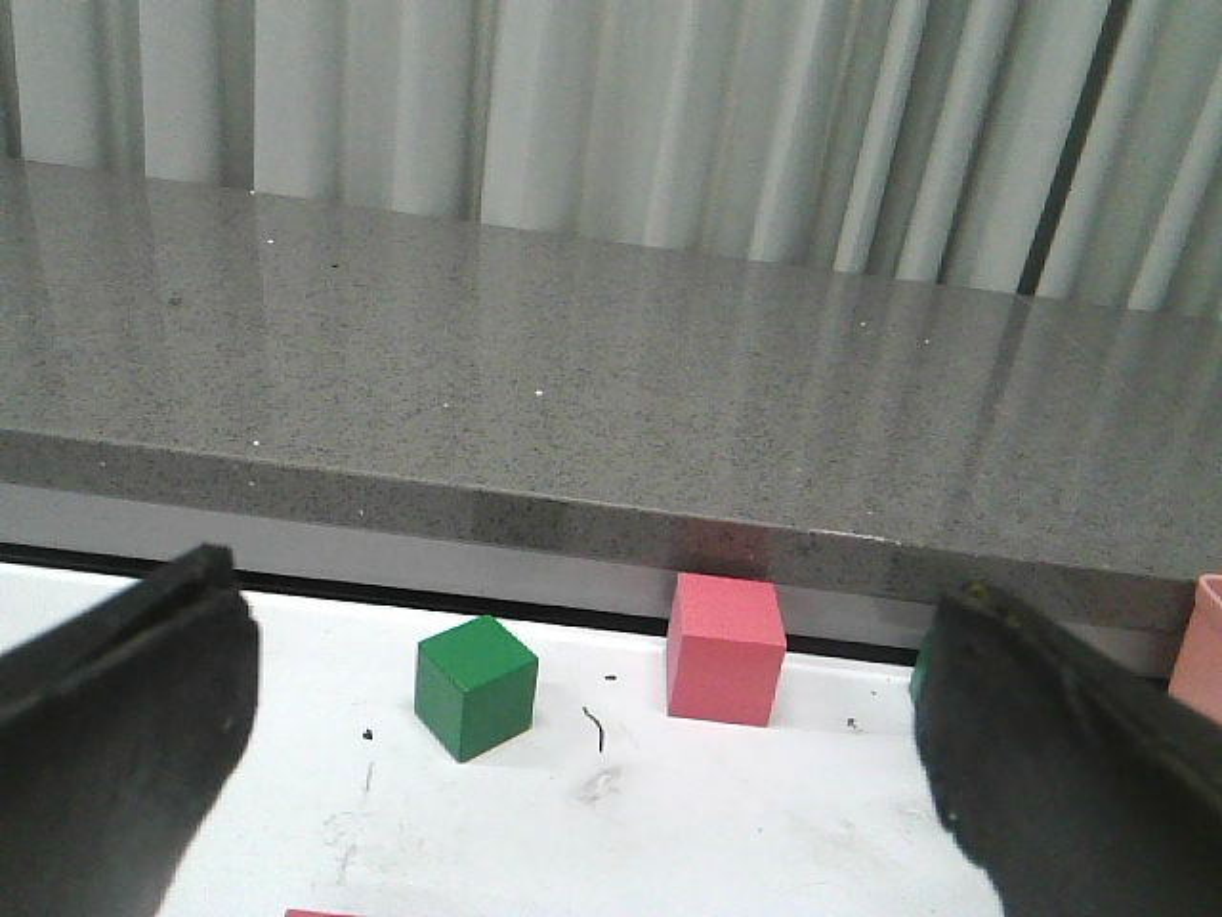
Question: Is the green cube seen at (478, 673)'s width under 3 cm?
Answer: No.

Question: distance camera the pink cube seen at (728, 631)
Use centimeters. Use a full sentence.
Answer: The distance between the camera and the pink cube seen at (728, 631) comes out to 52.7 cm.

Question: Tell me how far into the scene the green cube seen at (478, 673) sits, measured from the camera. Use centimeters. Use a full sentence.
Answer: Measured from the camera, the green cube seen at (478, 673) is 48.9 cm away.

